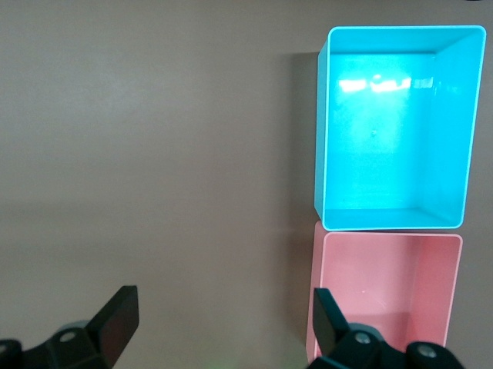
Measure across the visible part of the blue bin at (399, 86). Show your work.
Actual size ~ 32.0 cm
Edges: (397, 228), (402, 26)
Size in the image = sqrt((402 - 397)**2 + (228 - 26)**2) = 202 px
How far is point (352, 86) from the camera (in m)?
0.549
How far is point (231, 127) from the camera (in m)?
0.562
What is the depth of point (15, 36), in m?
0.529
